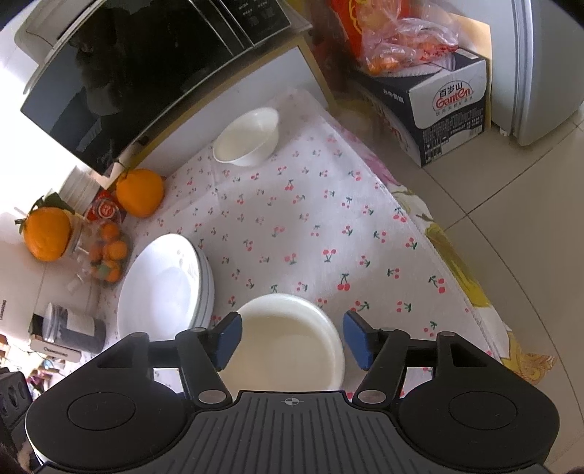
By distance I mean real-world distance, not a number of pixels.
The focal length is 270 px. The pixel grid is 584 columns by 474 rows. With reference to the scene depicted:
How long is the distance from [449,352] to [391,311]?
163mm

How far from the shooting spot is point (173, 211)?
447 mm

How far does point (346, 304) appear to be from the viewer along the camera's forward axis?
0.249 metres

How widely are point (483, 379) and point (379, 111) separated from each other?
714 millimetres

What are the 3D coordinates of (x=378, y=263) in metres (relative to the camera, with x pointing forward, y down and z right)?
(0.249, 0.010, 0.081)

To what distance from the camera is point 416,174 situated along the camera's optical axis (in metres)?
0.623

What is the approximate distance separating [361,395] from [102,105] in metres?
0.518

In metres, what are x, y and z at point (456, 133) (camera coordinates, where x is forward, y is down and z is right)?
(0.549, -0.301, 0.411)

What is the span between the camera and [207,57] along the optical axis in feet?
1.130

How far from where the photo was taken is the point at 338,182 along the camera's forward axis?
0.308 metres

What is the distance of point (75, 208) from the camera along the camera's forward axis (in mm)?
403

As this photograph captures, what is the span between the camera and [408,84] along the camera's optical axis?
0.438 meters

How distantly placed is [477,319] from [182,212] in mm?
440

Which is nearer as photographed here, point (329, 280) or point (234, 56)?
point (329, 280)

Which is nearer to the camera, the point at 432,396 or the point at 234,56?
the point at 432,396

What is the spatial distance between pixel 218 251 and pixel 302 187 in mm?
137

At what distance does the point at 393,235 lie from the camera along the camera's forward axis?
252 mm

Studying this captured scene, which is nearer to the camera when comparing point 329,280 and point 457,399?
point 457,399

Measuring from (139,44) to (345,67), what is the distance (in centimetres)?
54.4

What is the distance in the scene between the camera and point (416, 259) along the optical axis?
23.4 centimetres

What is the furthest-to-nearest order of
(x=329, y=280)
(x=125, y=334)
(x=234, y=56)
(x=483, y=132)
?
(x=483, y=132) > (x=234, y=56) > (x=125, y=334) > (x=329, y=280)

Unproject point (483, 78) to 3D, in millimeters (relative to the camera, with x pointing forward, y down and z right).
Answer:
(418, -405, 443)

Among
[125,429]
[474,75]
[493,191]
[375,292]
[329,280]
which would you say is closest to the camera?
[125,429]
